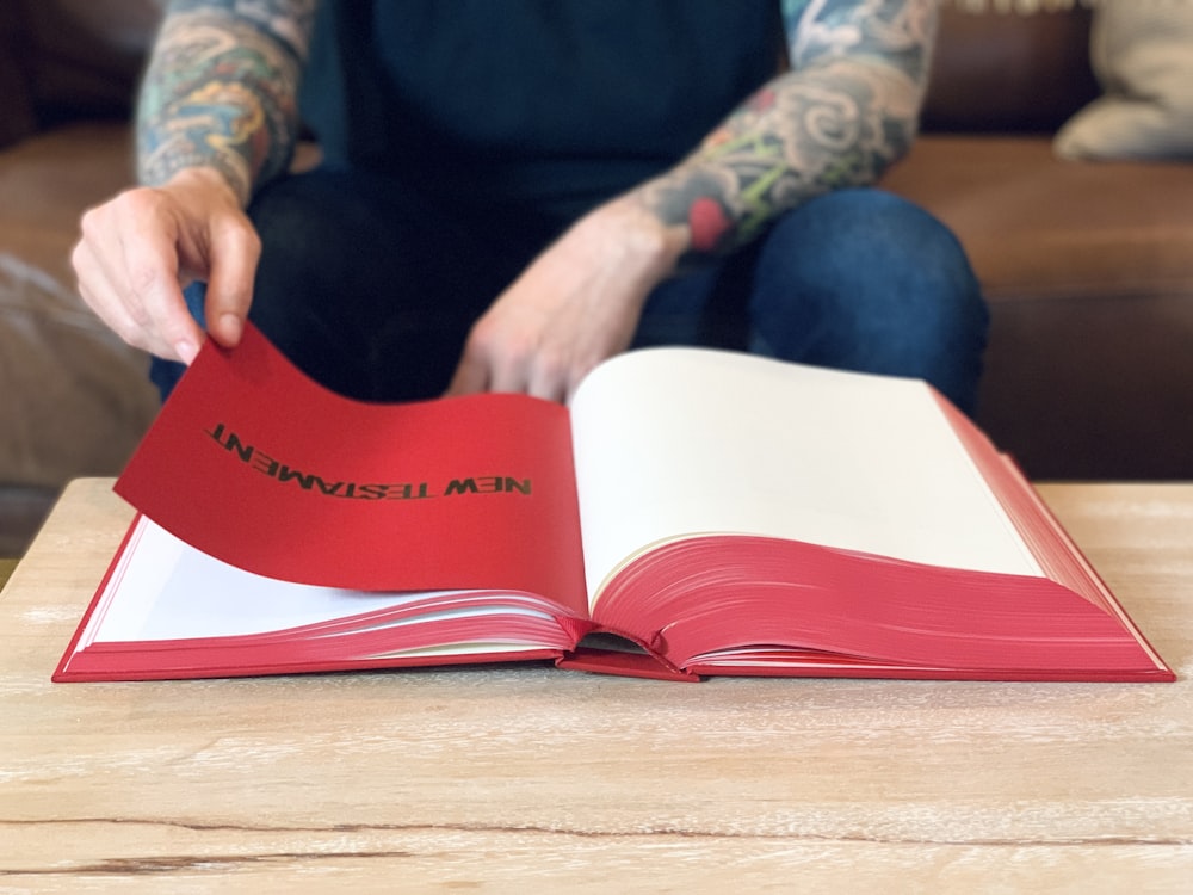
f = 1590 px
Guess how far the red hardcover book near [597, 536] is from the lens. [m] 0.651 m
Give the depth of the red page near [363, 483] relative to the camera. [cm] 67.5 cm
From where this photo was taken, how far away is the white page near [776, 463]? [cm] 68.8 cm
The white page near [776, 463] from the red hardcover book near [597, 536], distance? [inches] 3.6 in
